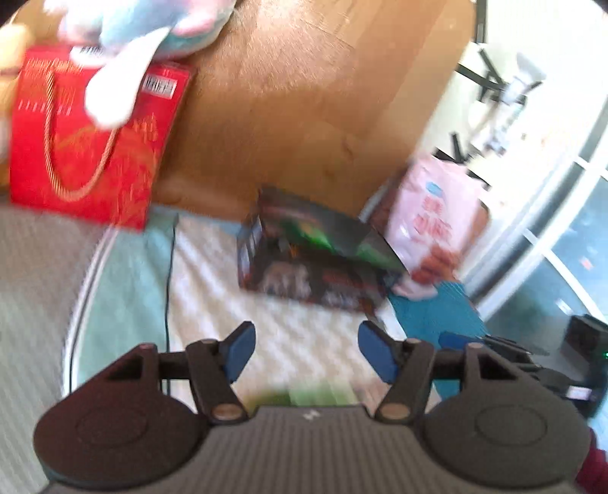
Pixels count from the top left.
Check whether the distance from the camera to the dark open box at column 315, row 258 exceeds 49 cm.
no
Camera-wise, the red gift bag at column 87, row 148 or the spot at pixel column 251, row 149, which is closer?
The red gift bag at column 87, row 148 is closest.
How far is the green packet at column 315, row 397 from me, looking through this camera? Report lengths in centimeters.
24 cm, roughly.
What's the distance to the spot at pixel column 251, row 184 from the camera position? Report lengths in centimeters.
I'd estimate 43 cm.
